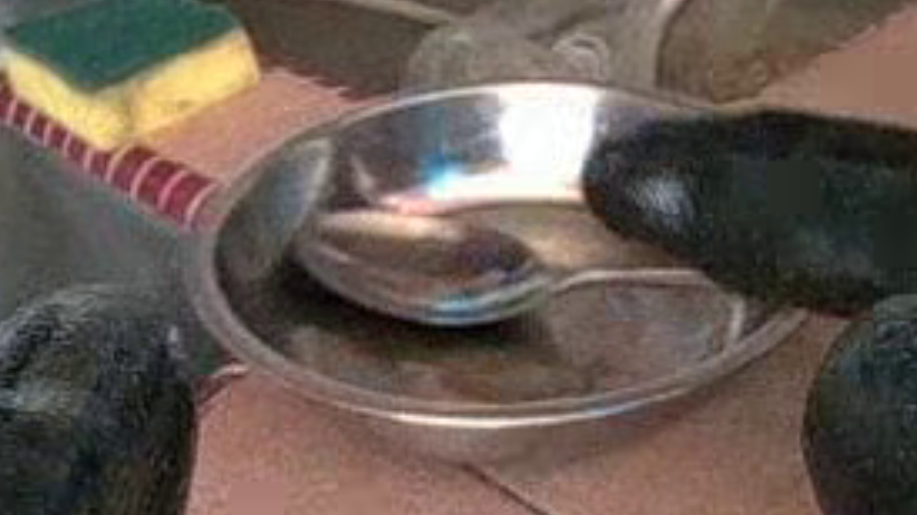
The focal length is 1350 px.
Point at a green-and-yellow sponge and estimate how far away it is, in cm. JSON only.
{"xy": [135, 58], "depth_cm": 48.9}
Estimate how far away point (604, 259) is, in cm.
32.7
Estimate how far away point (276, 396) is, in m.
0.327
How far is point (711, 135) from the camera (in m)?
0.247
